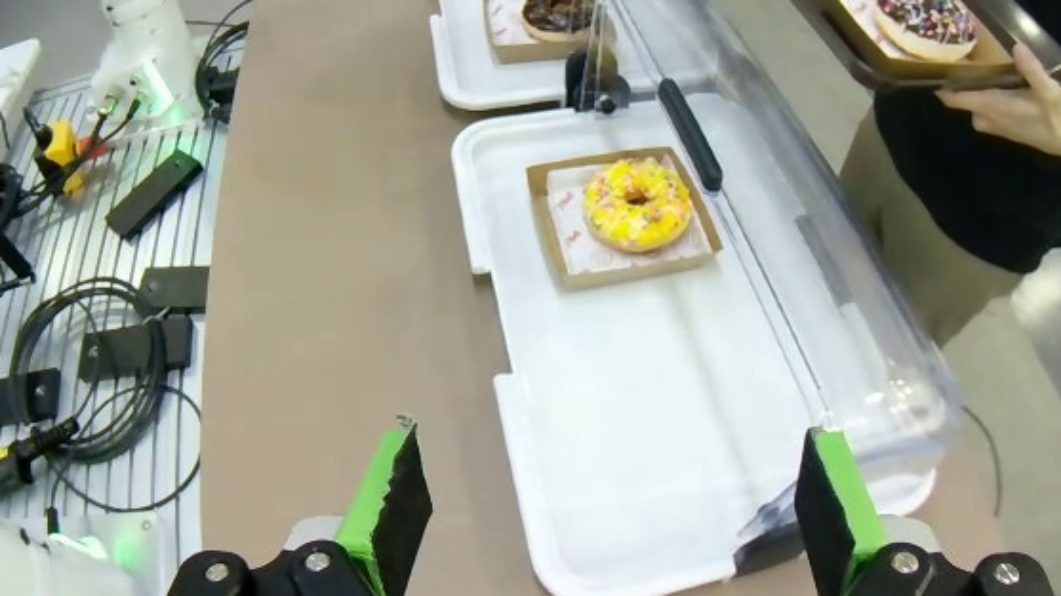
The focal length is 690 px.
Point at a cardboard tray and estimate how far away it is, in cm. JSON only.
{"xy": [911, 69], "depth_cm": 44.6}
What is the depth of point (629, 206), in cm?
59.6
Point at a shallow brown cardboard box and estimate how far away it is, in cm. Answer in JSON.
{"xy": [526, 52], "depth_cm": 74.0}
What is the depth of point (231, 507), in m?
0.450
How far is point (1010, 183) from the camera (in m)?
0.637
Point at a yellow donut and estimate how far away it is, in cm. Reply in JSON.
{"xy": [637, 202], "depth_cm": 61.0}
